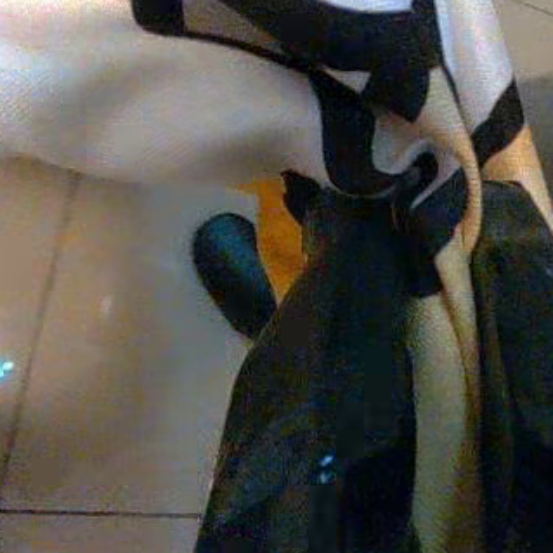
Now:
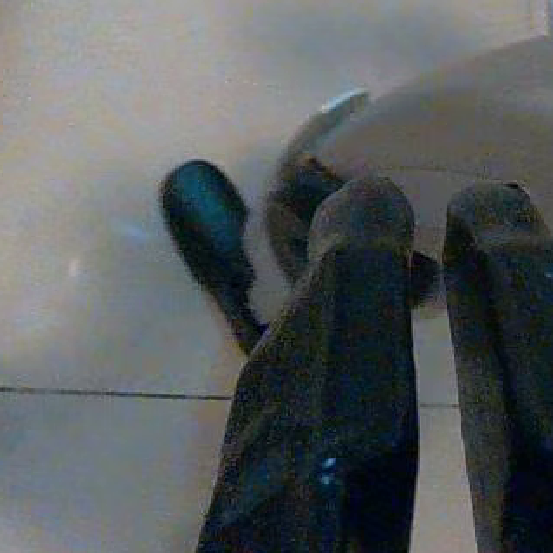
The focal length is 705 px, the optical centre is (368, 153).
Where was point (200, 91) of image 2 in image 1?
hidden
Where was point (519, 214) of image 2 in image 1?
on the gripper
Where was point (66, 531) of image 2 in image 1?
out of view
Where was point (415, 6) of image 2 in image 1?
hidden
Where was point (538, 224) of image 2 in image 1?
on the gripper
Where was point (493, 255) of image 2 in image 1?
on the gripper
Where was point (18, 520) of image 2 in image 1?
out of view
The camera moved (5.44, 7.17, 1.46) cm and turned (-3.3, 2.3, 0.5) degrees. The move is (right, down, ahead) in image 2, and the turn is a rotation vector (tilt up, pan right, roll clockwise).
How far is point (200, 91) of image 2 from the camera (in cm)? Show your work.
Same point in image 1: hidden, so can't triangulate
Estimated depth ≈ 63.4 cm
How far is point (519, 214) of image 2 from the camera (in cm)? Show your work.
Same point in image 1: it moves with the camera, so can't triangulate
Estimated depth ≈ 9.1 cm
